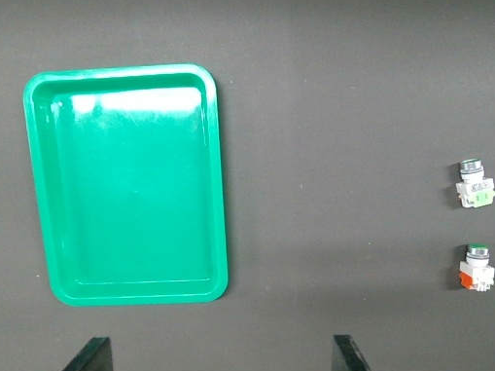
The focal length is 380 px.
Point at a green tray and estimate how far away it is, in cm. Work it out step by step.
Pixel: (123, 141)
Edges: (118, 68), (133, 304)
Size in the image = √((133 − 118)² + (304 − 68)²) = 236 px
Actual size ≈ 33.3 cm
Depth = focal length × actual size ÷ size in the image = 380 × 33.3 ÷ 236 = 53.6 cm
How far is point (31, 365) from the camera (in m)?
0.612
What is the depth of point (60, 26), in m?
0.518
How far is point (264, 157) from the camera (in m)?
0.540
